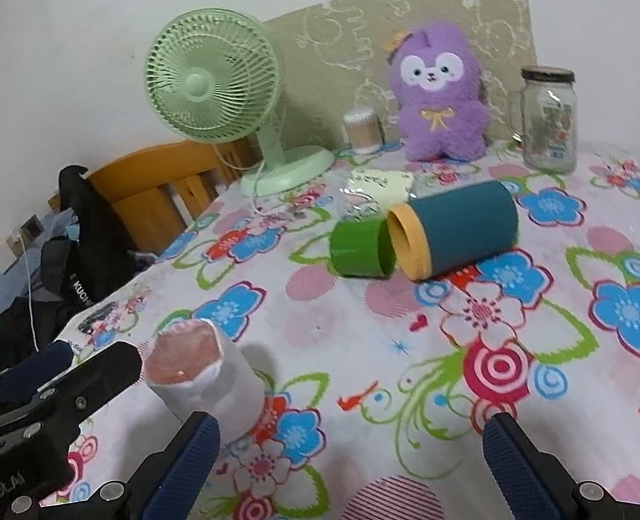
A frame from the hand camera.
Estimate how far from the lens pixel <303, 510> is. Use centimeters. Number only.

17.0

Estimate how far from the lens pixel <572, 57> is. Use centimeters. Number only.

38.7

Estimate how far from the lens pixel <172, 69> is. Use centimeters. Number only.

43.0

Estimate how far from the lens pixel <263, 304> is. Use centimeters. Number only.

33.9

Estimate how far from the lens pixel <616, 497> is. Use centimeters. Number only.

10.8

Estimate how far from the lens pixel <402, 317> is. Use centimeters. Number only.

27.2

